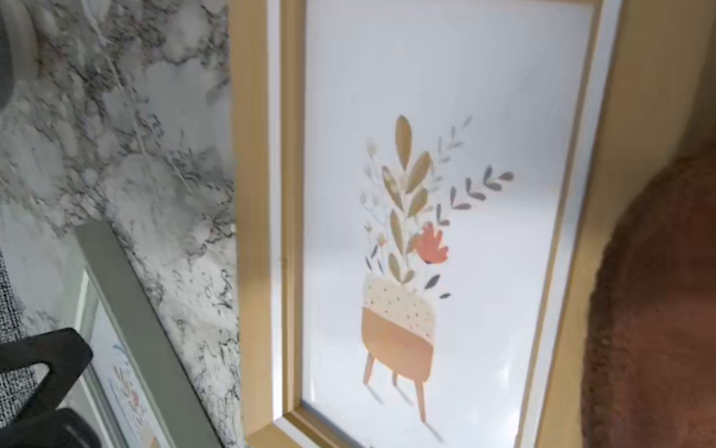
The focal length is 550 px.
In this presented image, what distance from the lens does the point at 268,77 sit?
7.12 inches

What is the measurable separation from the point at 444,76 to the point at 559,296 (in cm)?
5.7

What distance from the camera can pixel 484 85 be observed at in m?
0.127

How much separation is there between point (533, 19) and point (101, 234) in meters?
0.317

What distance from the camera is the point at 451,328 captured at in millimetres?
149

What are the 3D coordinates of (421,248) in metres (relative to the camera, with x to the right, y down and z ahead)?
(0.018, 0.007, 0.152)

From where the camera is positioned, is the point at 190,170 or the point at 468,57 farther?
the point at 190,170

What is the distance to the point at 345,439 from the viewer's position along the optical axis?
0.199m

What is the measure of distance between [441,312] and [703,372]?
69 mm

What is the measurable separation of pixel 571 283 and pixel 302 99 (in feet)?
0.327

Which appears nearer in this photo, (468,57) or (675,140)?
(675,140)

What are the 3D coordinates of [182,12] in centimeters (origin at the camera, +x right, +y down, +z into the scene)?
(-7.1, -8.2, 25.1)

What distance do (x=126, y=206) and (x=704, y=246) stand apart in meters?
0.317

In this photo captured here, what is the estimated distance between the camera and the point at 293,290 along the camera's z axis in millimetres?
199

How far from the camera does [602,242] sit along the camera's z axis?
4.30 inches

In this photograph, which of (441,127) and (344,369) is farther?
(344,369)

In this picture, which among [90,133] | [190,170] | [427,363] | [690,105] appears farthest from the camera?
[90,133]

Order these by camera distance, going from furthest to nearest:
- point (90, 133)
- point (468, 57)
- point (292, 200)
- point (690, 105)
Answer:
point (90, 133) → point (292, 200) → point (468, 57) → point (690, 105)

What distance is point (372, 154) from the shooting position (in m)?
0.160

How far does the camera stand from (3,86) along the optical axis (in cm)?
37.6

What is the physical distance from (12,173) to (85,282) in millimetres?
204

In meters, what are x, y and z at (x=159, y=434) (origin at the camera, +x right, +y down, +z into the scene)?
(-0.120, 0.123, 0.358)

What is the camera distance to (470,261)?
140 millimetres
